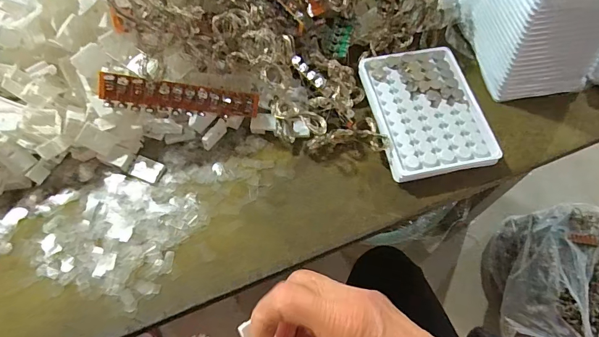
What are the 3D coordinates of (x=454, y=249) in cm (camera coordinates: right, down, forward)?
(42.4, 22.2, 101.7)

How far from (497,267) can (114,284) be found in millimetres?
942

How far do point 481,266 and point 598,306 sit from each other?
0.258m

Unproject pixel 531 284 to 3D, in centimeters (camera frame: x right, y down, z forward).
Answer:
(54.9, 27.5, 86.9)

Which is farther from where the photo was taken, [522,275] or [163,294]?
[522,275]

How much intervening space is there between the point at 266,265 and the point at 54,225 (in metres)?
0.178

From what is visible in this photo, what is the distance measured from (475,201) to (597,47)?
556 mm

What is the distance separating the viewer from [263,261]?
11.83 inches

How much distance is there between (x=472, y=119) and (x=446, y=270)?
0.754 m

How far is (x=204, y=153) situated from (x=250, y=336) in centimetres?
17.4

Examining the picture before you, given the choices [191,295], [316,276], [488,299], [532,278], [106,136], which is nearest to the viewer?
[316,276]

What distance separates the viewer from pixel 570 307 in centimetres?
86.5

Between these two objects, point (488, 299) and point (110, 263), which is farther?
point (488, 299)

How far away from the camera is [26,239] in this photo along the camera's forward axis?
31.5 centimetres

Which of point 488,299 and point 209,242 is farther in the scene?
point 488,299

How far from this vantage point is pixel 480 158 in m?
0.323

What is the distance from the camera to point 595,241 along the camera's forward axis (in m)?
0.885

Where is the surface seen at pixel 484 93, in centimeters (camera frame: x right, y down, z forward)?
(18.7, -7.6, 37.6)

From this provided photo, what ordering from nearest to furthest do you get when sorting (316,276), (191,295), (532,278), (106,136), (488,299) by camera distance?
(316,276)
(191,295)
(106,136)
(532,278)
(488,299)

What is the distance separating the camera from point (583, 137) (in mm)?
348

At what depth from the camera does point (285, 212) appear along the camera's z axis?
318 millimetres

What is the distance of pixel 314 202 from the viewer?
321mm

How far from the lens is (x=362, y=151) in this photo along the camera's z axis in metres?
0.347
